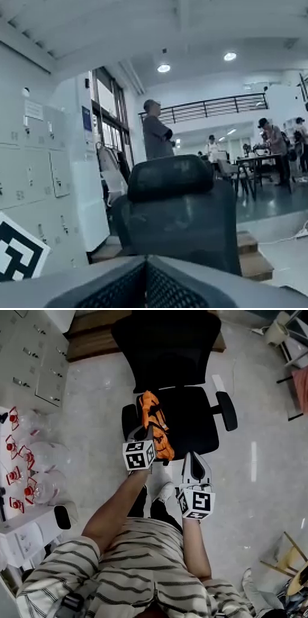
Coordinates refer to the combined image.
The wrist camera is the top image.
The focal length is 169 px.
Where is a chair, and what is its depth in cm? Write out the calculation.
Location: (178, 205)
Edges: (123, 196), (235, 219)
Span in the image = sqrt((235 - 123)^2 + (219 - 196)^2) = 114 px
Real span: about 47.9 cm
Depth = focal length * real span / span in the image = 169 * 47.9 / 114 = 71.0 cm
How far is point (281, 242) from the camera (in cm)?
161.4
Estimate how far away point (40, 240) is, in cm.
117.0
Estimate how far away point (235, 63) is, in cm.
440.9
